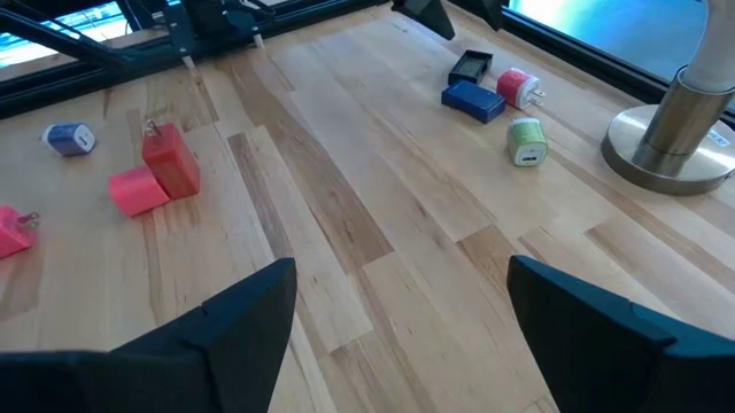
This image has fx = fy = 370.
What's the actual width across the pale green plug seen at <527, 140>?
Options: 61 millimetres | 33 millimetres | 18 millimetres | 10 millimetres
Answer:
33 millimetres
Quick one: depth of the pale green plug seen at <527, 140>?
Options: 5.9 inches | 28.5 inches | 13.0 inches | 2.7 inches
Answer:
13.0 inches
